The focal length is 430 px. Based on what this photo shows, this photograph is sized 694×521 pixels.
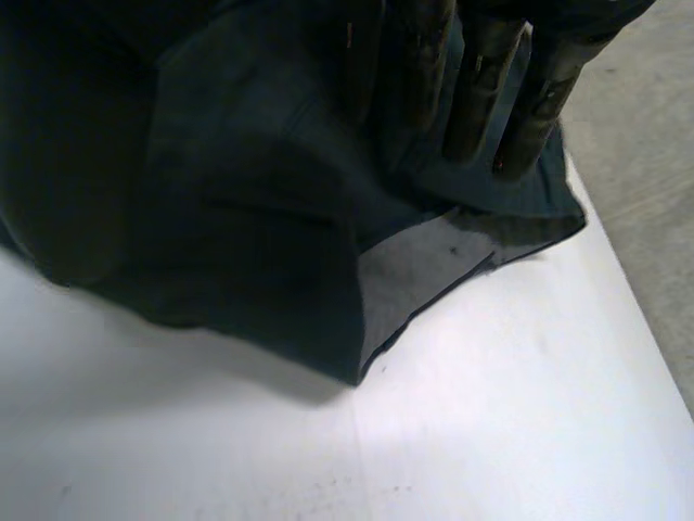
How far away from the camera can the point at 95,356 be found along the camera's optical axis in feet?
0.43

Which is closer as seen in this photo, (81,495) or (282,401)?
(81,495)

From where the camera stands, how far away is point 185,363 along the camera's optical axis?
144mm

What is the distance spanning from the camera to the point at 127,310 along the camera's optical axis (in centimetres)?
14.1

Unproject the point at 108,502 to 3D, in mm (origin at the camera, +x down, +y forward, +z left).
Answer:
(69, 118, 66)

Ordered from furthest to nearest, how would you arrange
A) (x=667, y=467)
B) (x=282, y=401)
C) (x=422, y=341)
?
(x=667, y=467)
(x=422, y=341)
(x=282, y=401)

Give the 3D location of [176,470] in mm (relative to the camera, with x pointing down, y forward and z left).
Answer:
(65, 130, 51)

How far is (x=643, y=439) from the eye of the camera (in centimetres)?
37.5

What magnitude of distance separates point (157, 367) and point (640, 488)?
375 millimetres

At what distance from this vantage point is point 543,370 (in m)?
0.30

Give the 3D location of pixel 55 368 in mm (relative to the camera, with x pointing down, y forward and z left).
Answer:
(32, 123, 83)

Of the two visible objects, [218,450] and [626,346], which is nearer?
[218,450]

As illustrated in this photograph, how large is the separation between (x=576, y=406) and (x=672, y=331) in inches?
13.26

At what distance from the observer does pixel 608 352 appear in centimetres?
40.4

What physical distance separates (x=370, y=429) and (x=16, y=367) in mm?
126

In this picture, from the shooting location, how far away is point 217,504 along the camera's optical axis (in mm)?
132

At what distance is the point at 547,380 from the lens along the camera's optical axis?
0.29 metres

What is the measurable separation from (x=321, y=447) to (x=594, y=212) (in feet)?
2.01

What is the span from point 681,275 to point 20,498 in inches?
26.45

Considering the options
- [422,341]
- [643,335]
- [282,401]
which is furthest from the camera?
[643,335]

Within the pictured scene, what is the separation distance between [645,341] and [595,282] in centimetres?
12.1

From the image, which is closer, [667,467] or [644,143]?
[667,467]

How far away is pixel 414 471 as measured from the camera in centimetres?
18.4
